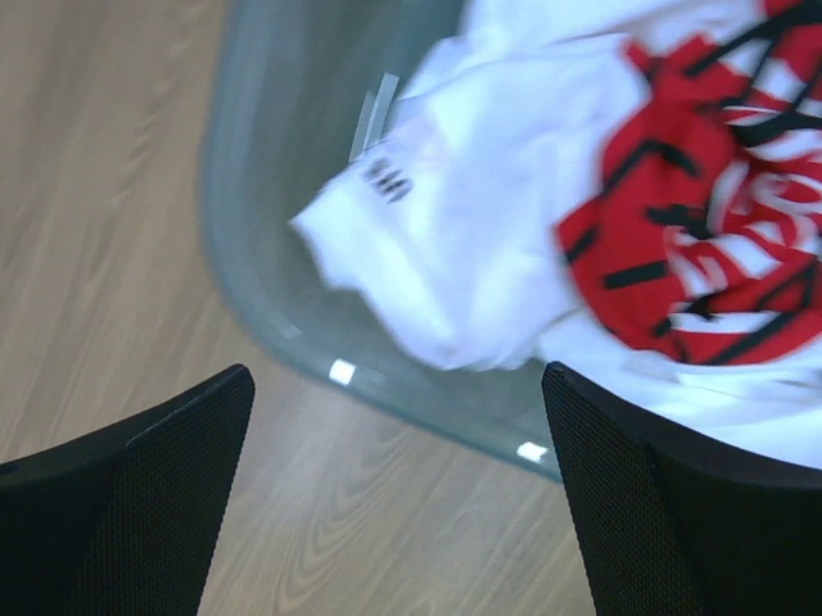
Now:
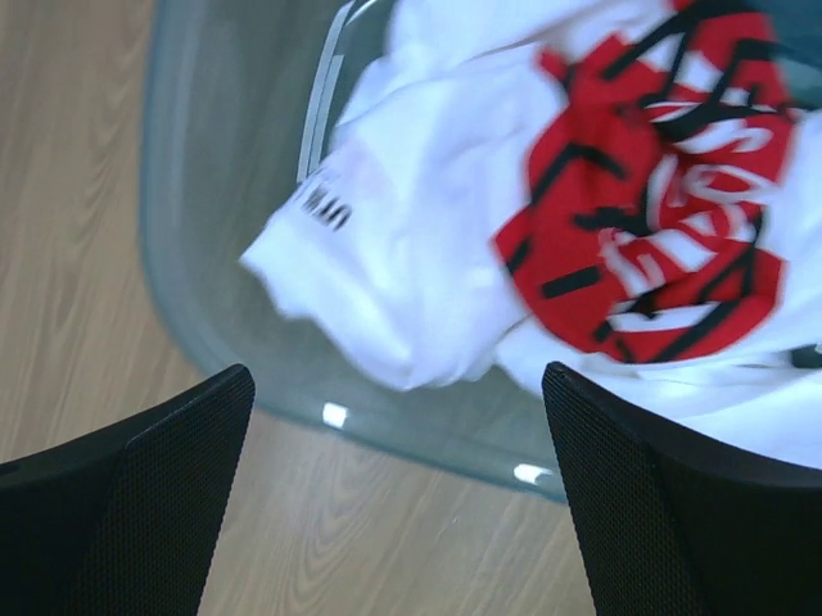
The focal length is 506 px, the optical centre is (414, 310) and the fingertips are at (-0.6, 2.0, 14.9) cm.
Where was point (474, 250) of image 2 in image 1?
[530, 236]
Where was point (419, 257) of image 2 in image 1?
[472, 238]
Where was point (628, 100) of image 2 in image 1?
[708, 100]
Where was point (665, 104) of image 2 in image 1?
[743, 108]
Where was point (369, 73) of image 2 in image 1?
[441, 50]
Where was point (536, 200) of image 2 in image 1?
[607, 190]
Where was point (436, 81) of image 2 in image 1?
[514, 62]
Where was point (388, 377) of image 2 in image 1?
[429, 356]
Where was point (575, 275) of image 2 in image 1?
[637, 269]
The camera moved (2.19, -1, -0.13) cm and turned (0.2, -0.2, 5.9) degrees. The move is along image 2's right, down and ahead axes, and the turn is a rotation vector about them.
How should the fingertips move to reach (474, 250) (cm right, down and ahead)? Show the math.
In image 1: (530, 236)
Lens distortion: small
Corrected for the turn = (530, 236) rotated by (-0.2, 0.2, -5.9) degrees = (524, 226)
Parallax in x = 524 - 474 = 50 px
Pixels from centre = 524 - 414 = 110 px
Depth = (focal length * move right - pixels from centre * move ahead) / parallax = (506 * 2.19 - 110 * (-0.13)) / 50 = (1108.14 - (-14.3)) / 50 = 1122.44 / 50 = 22.4 cm
Right of the camera = (x - centre x) * depth / focal length = (474 - 414) * 22.4 / 506 = 2.7 cm
Down from the camera = (y - centre y) * depth / focal length = (250 - 310) * 22.4 / 506 = -2.7 cm
From the fingertips = (right, down, depth) - fingertips = (2.7, -2.7, 22.4) - (-0.6, 2.0, 14.9) = (3.3, -4.7, 7.5) cm
Between the fingers? no
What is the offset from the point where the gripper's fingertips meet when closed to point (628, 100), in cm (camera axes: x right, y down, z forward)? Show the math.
In image 1: (708, 100)
Lens distortion: small
Corrected for the turn = (708, 100) rotated by (-0.2, 0.2, -5.9) degrees = (687, 72)
Parallax in x = 687 - 628 = 59 px
Pixels from centre = 687 - 414 = 273 px
Depth = (focal length * move right - pixels from centre * move ahead) / parallax = (506 * 2.19 - 273 * (-0.13)) / 59 = (1108.14 - (-35.49)) / 59 = 1143.63 / 59 = 19.4 cm
Right of the camera: about 8.4 cm
Down from the camera: about -8.2 cm
From the fingertips = (right, down, depth) - fingertips = (8.4, -8.2, 19.4) - (-0.6, 2.0, 14.9) = (9.0, -10.2, 4.5) cm
Between the fingers? no
